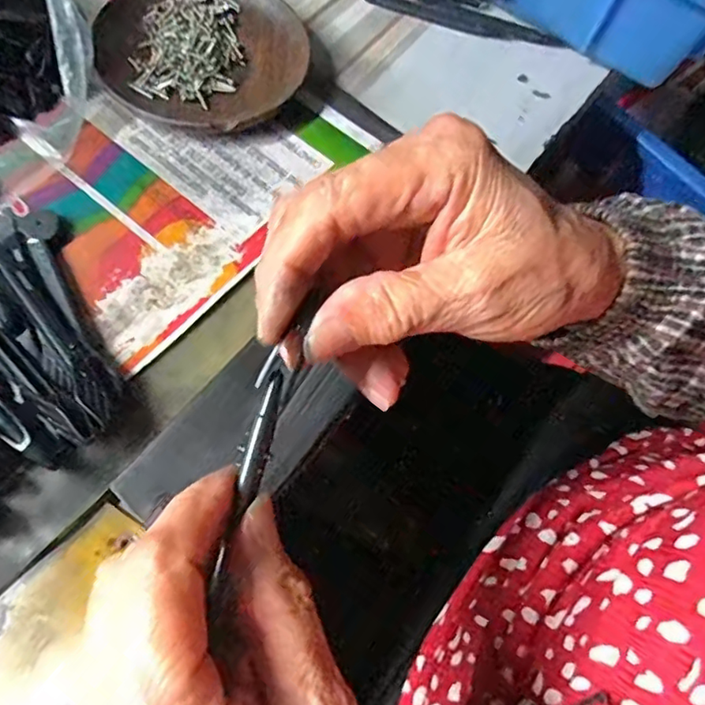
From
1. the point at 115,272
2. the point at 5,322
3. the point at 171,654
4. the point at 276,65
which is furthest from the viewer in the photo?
the point at 276,65

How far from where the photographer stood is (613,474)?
1.151 ft

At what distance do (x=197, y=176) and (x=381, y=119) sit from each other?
114mm

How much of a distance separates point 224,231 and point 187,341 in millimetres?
62

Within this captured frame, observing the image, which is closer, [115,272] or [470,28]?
[115,272]

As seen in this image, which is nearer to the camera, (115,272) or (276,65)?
(115,272)

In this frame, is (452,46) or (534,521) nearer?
(534,521)

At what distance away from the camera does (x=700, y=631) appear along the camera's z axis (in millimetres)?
201

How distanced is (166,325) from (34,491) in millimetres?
84

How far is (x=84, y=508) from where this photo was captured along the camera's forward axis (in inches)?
8.68

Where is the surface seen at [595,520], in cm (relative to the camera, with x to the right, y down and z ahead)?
(12.0, 8.3, 29.0)

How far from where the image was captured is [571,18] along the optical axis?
364 mm

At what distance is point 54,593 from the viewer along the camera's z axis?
206 mm

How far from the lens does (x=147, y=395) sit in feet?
0.795

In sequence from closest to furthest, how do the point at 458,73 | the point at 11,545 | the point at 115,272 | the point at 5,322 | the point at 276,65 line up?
the point at 11,545 < the point at 5,322 < the point at 115,272 < the point at 276,65 < the point at 458,73

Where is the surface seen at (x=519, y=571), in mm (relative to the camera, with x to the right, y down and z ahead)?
(85, 112, 300)

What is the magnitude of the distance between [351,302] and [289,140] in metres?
0.182

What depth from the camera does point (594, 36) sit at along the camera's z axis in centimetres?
36.5

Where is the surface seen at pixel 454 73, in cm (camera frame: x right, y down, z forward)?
(6.3, -17.4, 35.6)

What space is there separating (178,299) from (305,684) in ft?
0.569

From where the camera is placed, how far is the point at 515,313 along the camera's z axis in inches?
6.92

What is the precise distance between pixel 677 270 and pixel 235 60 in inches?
10.07

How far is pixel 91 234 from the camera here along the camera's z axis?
0.271 metres
